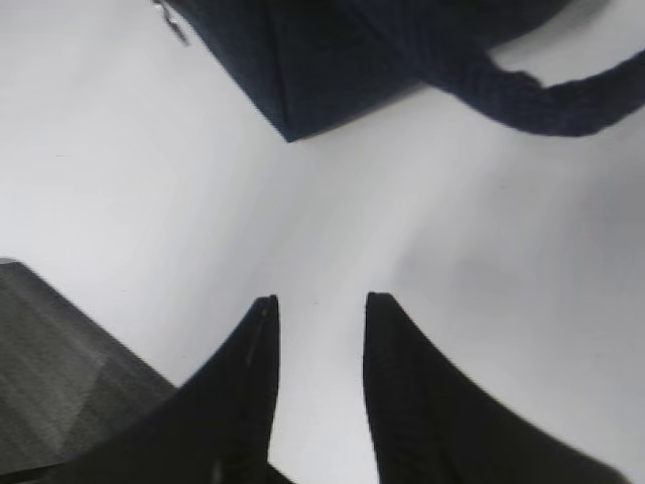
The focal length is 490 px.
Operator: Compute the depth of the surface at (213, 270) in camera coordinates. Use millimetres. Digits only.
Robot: 258
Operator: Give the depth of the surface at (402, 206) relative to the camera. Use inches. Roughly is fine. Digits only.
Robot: 9
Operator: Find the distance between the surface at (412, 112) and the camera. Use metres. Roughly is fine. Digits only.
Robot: 0.23
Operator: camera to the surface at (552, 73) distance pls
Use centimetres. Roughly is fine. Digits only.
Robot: 21
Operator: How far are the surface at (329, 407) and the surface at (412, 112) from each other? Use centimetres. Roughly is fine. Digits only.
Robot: 14
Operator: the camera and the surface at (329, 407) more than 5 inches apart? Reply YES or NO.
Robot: YES.
